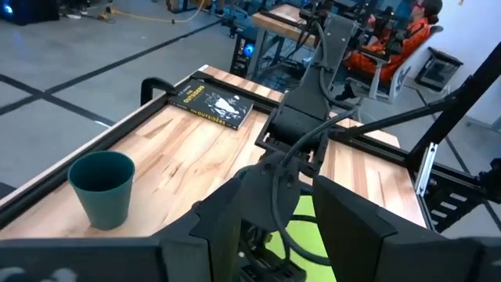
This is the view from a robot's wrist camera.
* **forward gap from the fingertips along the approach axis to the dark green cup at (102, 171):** 25.3 centimetres
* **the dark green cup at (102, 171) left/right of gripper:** Left
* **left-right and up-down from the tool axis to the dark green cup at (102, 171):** Left 24.4 centimetres and down 11.8 centimetres
